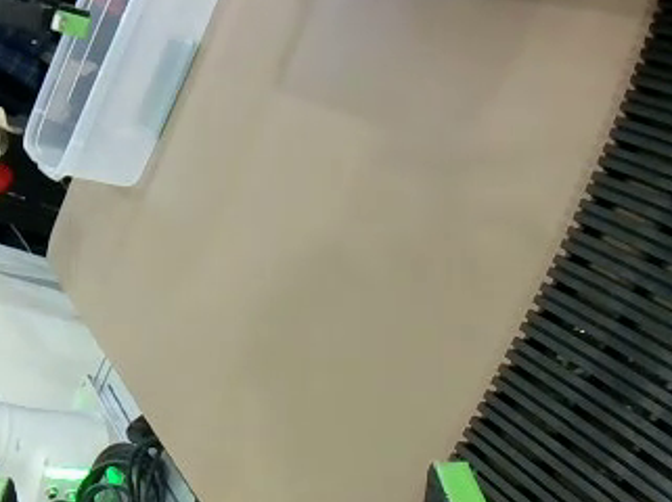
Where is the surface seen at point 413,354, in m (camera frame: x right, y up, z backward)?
(0.049, -0.063, -0.465)

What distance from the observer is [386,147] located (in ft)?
1.775

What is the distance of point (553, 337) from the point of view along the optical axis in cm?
37.3

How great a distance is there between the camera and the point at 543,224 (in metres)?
0.421

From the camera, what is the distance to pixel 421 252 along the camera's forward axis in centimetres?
48.7

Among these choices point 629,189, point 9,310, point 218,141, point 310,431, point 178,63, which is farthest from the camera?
point 9,310

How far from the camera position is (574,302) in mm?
369

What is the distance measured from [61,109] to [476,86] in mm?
588

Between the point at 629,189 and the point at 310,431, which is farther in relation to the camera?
the point at 310,431

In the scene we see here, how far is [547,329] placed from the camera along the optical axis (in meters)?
0.376

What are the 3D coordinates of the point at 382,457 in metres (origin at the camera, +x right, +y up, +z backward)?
(0.031, -0.127, -0.459)

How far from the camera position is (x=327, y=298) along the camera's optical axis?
545 millimetres

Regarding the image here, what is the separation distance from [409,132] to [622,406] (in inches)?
10.27

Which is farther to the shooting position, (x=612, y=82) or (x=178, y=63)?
(x=178, y=63)

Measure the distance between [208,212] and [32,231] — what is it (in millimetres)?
1768

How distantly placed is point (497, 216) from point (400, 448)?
0.151 metres

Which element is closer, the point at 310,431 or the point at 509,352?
the point at 509,352

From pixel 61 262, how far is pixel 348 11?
0.555 m

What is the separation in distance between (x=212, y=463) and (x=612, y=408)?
358 mm

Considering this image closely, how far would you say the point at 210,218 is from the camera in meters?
0.700

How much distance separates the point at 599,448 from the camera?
334mm

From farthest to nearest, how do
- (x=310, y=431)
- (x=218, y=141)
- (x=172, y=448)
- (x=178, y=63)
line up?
(x=178, y=63) → (x=218, y=141) → (x=172, y=448) → (x=310, y=431)

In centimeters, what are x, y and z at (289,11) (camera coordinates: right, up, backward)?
(-3.9, 22.7, -69.5)
